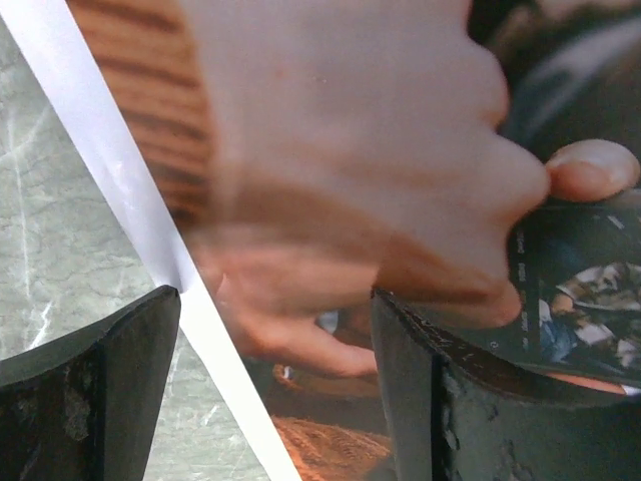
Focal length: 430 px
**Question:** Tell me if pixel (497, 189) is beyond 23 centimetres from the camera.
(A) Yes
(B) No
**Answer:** B

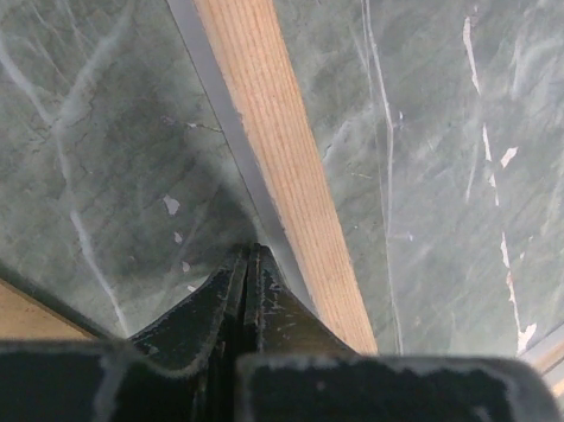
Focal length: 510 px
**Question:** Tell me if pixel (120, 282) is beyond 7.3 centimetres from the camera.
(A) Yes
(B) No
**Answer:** A

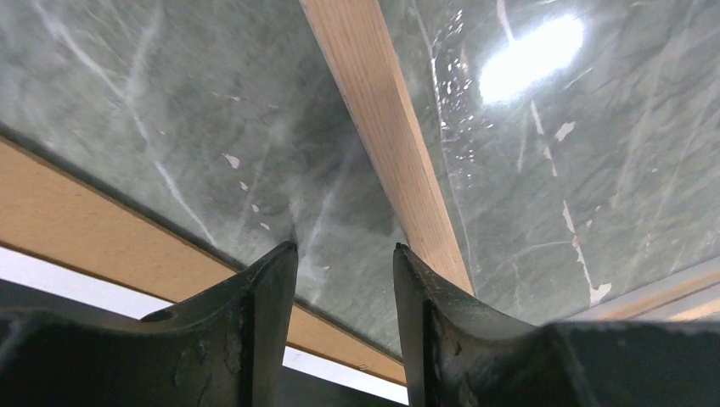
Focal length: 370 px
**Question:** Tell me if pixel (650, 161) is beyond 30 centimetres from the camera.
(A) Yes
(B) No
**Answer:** B

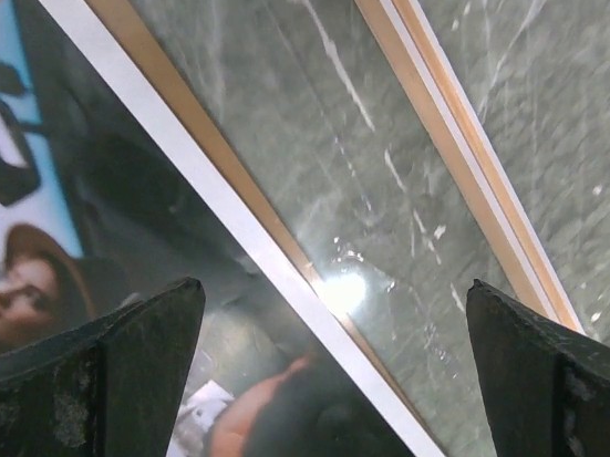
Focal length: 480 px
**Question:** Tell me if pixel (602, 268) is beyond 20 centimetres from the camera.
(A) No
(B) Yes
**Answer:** B

